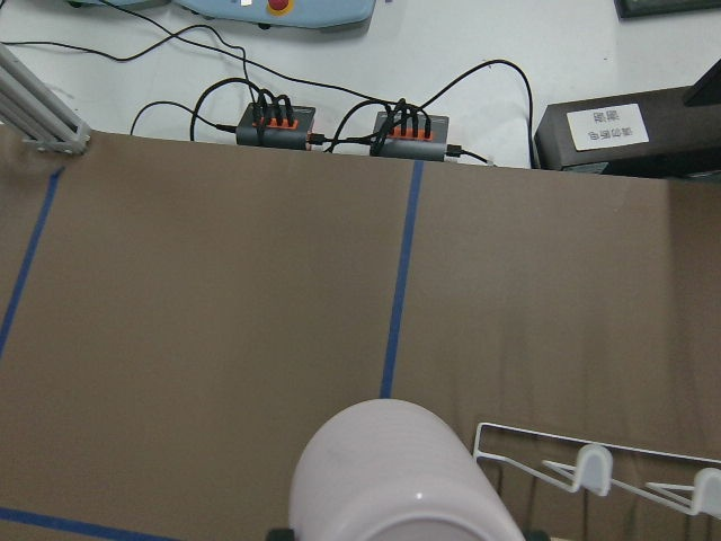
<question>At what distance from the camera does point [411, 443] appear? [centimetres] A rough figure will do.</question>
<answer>16</answer>
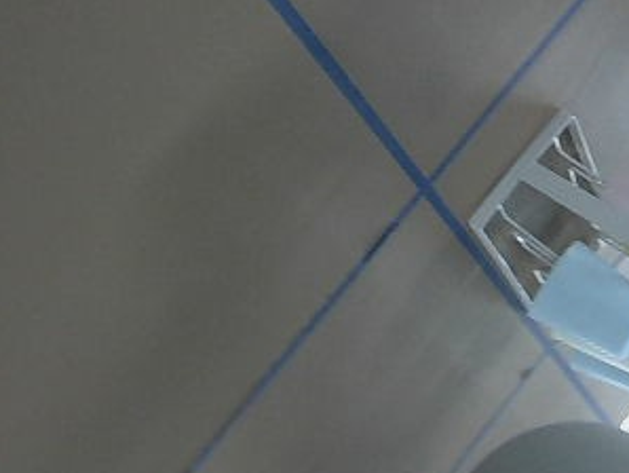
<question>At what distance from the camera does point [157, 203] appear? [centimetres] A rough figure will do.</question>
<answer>58</answer>
